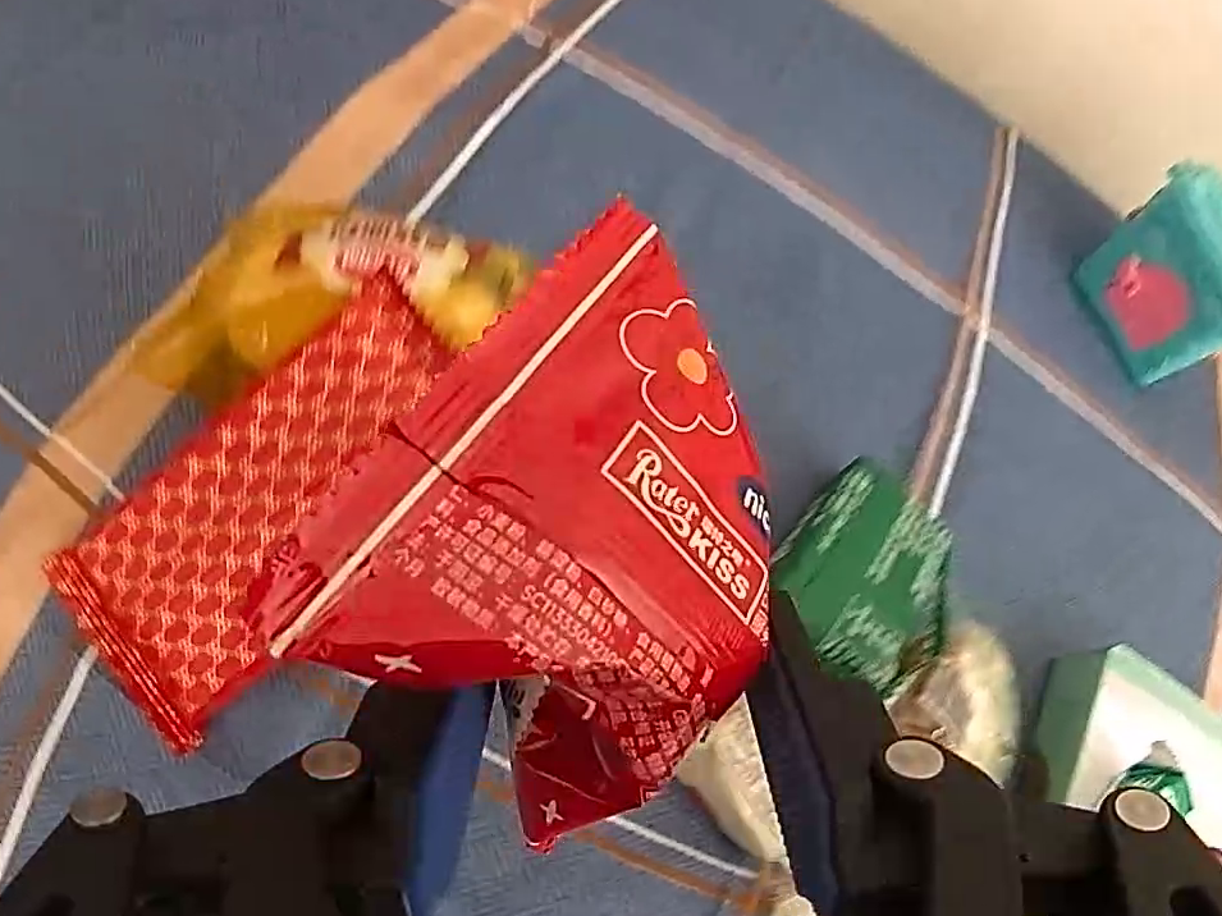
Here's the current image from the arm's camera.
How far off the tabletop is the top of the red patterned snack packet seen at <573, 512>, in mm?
124

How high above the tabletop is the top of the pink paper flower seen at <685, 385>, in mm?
121

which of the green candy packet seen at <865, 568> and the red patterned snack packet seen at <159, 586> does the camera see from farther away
green candy packet

